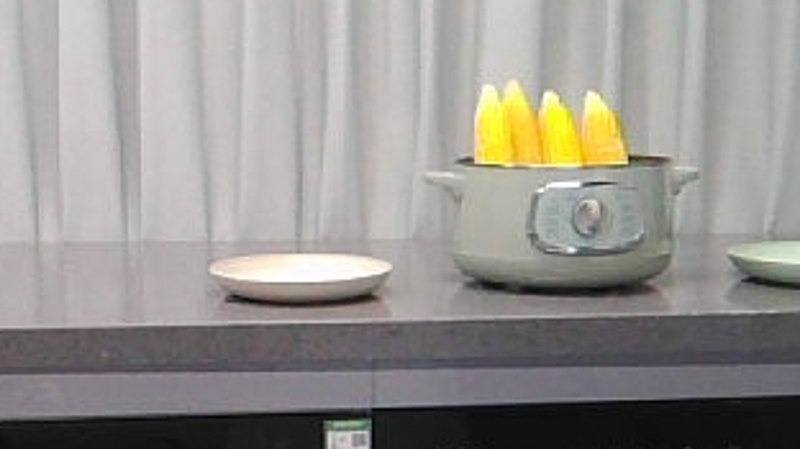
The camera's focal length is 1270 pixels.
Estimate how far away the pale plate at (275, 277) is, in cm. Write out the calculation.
Real size ≈ 18.0 cm
Endpoints: (211, 277), (385, 277)
Apparent size = 385 − 211 = 174 px
Distance = focal length × real size ÷ apparent size = 1270 × 18.0 ÷ 174 = 131.4 cm
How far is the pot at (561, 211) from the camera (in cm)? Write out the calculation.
Real size ≈ 12.1 cm
Endpoints: (561, 169), (563, 287)
Apparent size = √((563 − 561)² + (287 − 169)²) = 118 px
Distance = focal length × real size ÷ apparent size = 1270 × 12.1 ÷ 118 = 130.2 cm
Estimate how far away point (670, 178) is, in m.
1.352
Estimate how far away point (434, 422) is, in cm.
123.6
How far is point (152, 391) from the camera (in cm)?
120.5
